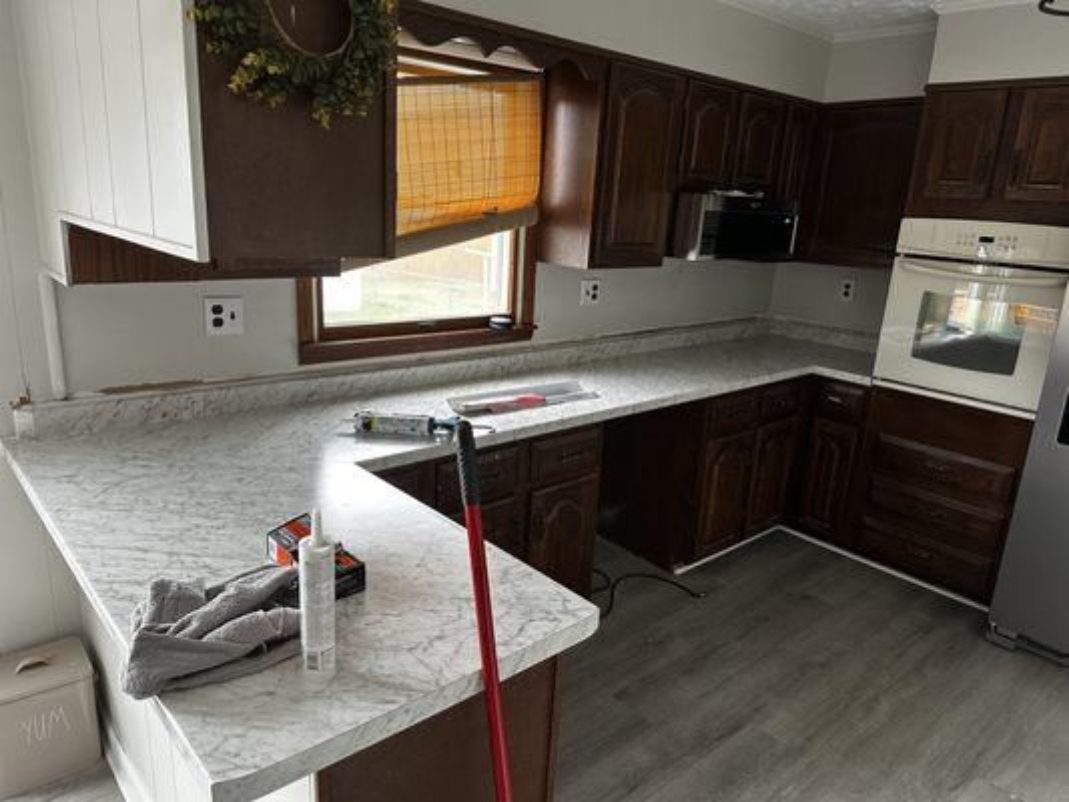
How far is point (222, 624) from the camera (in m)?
1.064
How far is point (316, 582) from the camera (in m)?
1.021
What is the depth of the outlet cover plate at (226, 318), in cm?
220.9
